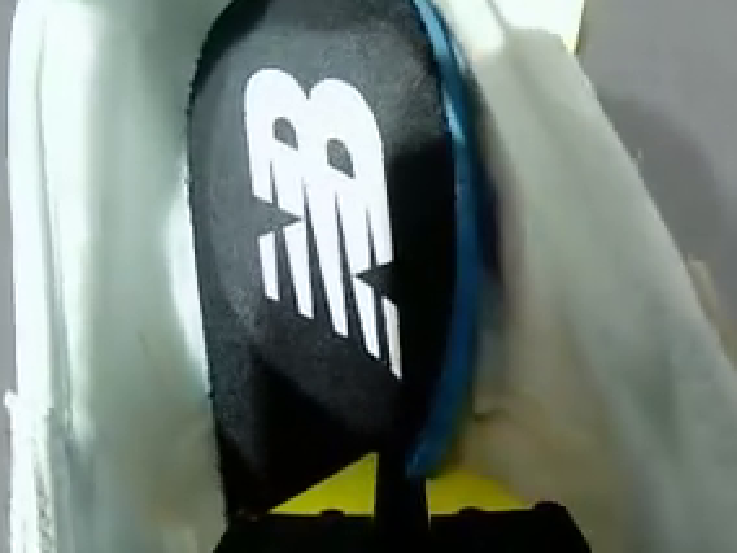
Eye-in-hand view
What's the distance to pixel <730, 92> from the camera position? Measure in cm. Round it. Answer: Pixel <730, 92> sits about 12 cm away.
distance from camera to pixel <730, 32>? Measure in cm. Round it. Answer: Its depth is about 12 cm.
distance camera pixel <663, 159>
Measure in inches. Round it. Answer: 5 in.
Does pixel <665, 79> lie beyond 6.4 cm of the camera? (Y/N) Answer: Y
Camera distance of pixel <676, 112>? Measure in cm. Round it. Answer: Roughly 13 cm.
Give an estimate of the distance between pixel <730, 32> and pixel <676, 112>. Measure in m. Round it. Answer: roughly 0.04 m
